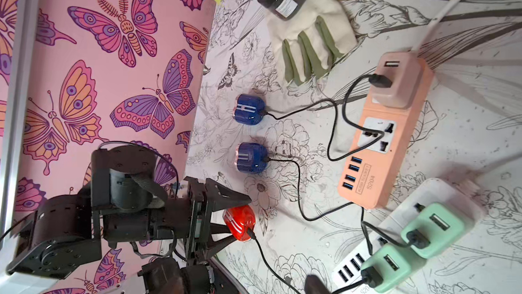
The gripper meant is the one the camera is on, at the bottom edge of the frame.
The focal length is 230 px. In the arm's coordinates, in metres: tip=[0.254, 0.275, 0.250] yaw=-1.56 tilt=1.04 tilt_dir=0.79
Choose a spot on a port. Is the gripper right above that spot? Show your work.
Port: at (434, 218)
Going straight down, the gripper lands at: (389, 249)
Offset right in the picture ≈ 0.034 m
Offset up in the picture ≈ 0.026 m
Picture right, in the arm's axes = (cos(yaw), sin(yaw)) = (cos(-1.56), sin(-1.56)) = (0.011, -1.000)
Picture up, in the arm's axes = (-sin(yaw), cos(yaw)) = (1.000, 0.011)
Move = offset right × picture right + offset up × picture up = 0.034 × (0.011, -1.000) + 0.026 × (1.000, 0.011) = (0.026, -0.034) m
New position = tip + move = (0.254, 0.275) + (0.026, -0.034) = (0.280, 0.241) m
Length of the move = √(0.026² + (-0.034)²) = 0.043 m
Lined up (within 0.02 m)? 0.043 ≥ 0.02, so no
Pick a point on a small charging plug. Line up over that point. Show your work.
Small charging plug: at (394, 81)
Going straight down, the gripper lands at: (389, 249)
Offset right in the picture ≈ 0.020 m
Offset up in the picture ≈ 0.139 m
Picture right, in the arm's axes = (cos(yaw), sin(yaw)) = (cos(-1.56), sin(-1.56)) = (0.011, -1.000)
Picture up, in the arm's axes = (-sin(yaw), cos(yaw)) = (1.000, 0.011)
Move = offset right × picture right + offset up × picture up = 0.020 × (0.011, -1.000) + 0.139 × (1.000, 0.011) = (0.139, -0.018) m
New position = tip + move = (0.254, 0.275) + (0.139, -0.018) = (0.393, 0.257) m
Length of the move = √(0.139² + (-0.018)²) = 0.140 m
Already lined up (within 0.02 m)? 0.140 ≥ 0.02, so no
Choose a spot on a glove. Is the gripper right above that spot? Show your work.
Glove: at (312, 39)
Going straight down, the gripper lands at: (389, 249)
Offset right in the picture ≈ -0.099 m
Offset up in the picture ≈ 0.281 m
Picture right, in the arm's axes = (cos(yaw), sin(yaw)) = (cos(-1.56), sin(-1.56)) = (0.011, -1.000)
Picture up, in the arm's axes = (-sin(yaw), cos(yaw)) = (1.000, 0.011)
Move = offset right × picture right + offset up × picture up = -0.099 × (0.011, -1.000) + 0.281 × (1.000, 0.011) = (0.280, 0.102) m
New position = tip + move = (0.254, 0.275) + (0.280, 0.102) = (0.534, 0.377) m
Length of the move = √(0.280² + 0.102²) = 0.298 m
Lined up (within 0.02 m)? 0.298 ≥ 0.02, so no
